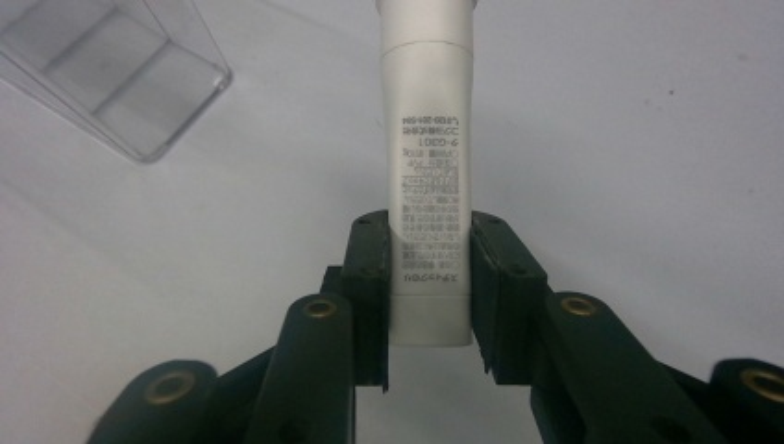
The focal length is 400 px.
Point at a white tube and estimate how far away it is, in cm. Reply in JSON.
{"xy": [426, 24], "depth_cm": 7.6}
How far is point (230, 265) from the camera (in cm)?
15.2
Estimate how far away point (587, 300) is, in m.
0.069
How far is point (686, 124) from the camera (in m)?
0.166
